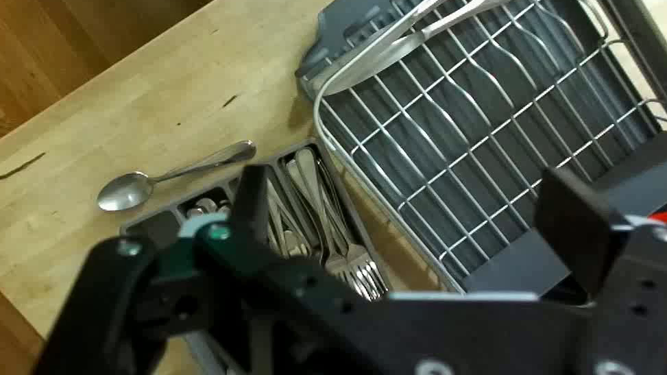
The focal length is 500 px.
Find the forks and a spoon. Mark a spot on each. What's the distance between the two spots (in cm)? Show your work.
Forks: pixel (357, 269), depth: about 60.6 cm
Spoon: pixel (179, 173), depth: about 60.9 cm
Gap across the image: about 24.4 cm
Depth gap = 60.9 - 60.6 = 0.3 cm
Total distance = sqrt(gap across the image^2 + depth gap^2) = sqrt(24.4^2 + 0.3^2) = 24.4 cm
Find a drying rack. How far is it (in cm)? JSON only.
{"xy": [480, 155], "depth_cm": 58.9}
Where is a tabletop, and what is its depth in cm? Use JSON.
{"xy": [164, 101], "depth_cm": 59.1}
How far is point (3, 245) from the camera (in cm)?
62.2
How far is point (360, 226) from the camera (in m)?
0.597
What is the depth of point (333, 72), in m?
0.525
